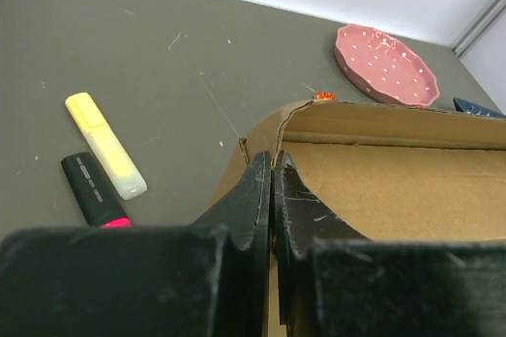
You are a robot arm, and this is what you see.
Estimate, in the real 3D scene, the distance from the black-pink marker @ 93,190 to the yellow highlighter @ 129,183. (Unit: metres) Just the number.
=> 0.029
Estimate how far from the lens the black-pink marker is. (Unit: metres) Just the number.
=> 0.299
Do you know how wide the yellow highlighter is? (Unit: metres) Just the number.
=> 0.022
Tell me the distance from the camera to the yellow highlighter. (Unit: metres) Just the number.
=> 0.318
